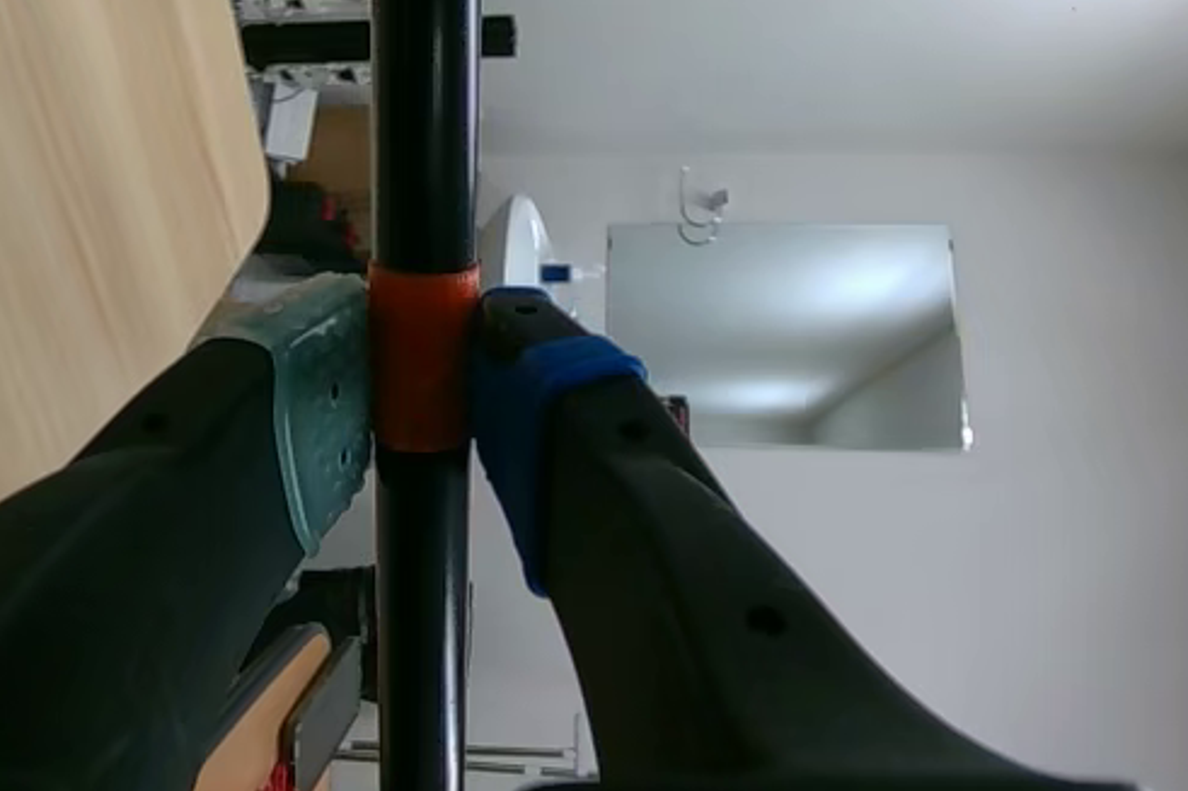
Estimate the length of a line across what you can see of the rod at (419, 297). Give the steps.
Physical size: about 1.3 cm
Opposite edges: (368, 297), (475, 297)
Apparent size = 475 - 368 = 107 px
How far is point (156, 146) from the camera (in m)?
0.523
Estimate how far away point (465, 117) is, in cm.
10.6
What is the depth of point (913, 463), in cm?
240.1
